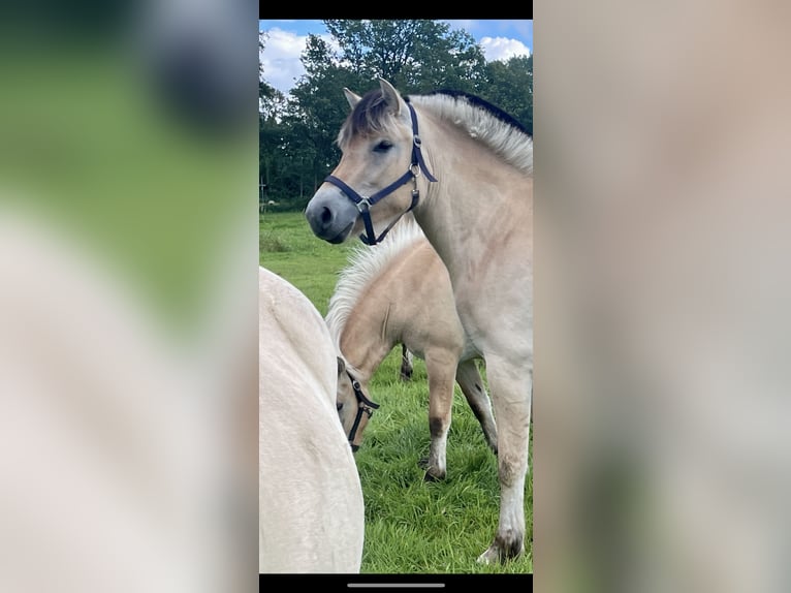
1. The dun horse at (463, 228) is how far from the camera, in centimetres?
The camera sees the dun horse at (463, 228) at a depth of 343.2 centimetres.
